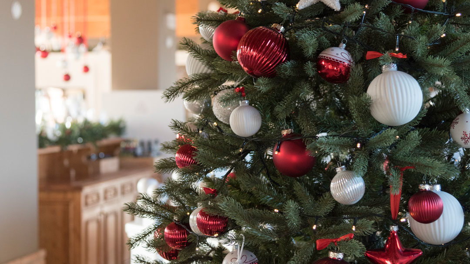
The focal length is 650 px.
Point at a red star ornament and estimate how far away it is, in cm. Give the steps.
Pixel: (393, 251)
Endpoints: (364, 254), (422, 251)
Size in the image = sqrt((422 - 364)^2 + (254 - 251)^2) = 58 px
Real size: about 8.8 cm
Distance = focal length * real size / size in the image = 650 * 8.8 / 58 = 98.6 cm
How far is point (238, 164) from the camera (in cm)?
111.7
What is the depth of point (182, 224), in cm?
116.2
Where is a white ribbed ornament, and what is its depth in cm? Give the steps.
Pixel: (394, 97)
Endpoints: (388, 64), (400, 125)
Size in the image = sqrt((400 - 388)^2 + (125 - 64)^2) = 62 px
Real size: about 8.9 cm
Distance = focal length * real size / size in the image = 650 * 8.9 / 62 = 93.3 cm
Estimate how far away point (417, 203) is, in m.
0.981
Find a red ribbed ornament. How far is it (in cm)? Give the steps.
Pixel: (263, 51)
Endpoints: (245, 71), (282, 28)
Size in the image = sqrt((282 - 245)^2 + (71 - 28)^2) = 57 px
Real size: about 8.9 cm
Distance = focal length * real size / size in the image = 650 * 8.9 / 57 = 101.5 cm
